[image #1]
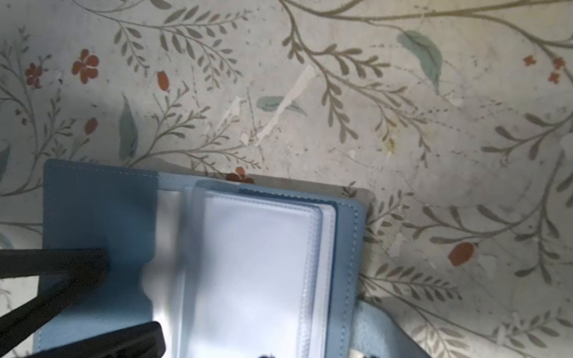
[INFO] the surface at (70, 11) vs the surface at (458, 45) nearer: The surface at (458, 45)
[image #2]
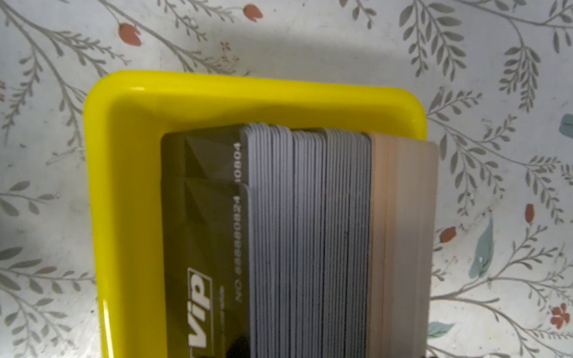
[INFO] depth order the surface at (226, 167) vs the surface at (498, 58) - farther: The surface at (498, 58)
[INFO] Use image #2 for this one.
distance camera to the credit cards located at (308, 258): 8.8cm
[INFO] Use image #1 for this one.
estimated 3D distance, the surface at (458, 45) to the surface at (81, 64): 18.5cm
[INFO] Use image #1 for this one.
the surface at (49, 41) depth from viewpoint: 19.1cm
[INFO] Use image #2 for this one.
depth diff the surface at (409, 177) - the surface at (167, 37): -3.3cm
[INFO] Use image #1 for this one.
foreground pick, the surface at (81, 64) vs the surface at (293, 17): The surface at (293, 17)
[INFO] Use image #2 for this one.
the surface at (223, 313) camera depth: 9.1cm
